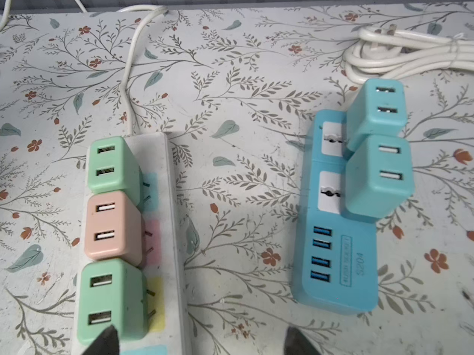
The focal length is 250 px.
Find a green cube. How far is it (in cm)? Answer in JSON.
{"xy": [113, 287], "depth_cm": 13.9}
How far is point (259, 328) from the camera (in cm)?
19.1
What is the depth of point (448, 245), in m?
0.203
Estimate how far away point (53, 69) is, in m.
0.342
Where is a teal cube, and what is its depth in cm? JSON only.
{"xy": [379, 168], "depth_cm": 15.4}
